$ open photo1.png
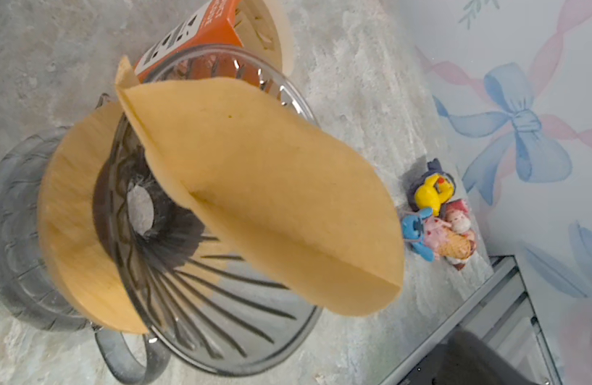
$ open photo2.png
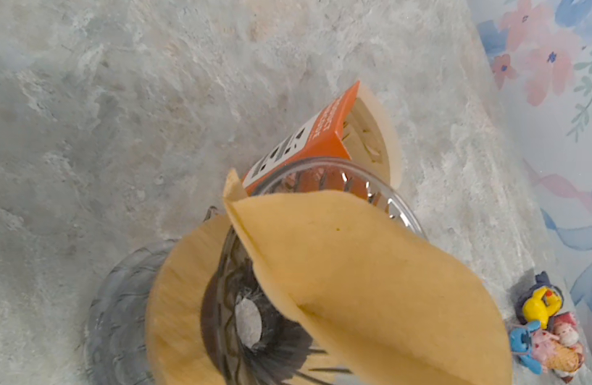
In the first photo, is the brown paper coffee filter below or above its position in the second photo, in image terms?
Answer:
above
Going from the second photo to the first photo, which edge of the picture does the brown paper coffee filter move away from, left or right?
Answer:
right
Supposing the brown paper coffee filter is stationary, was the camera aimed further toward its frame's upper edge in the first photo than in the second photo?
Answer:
no
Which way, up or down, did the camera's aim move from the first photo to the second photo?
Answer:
up
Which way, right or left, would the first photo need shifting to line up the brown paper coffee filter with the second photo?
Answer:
right
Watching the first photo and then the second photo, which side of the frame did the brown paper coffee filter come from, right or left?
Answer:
left
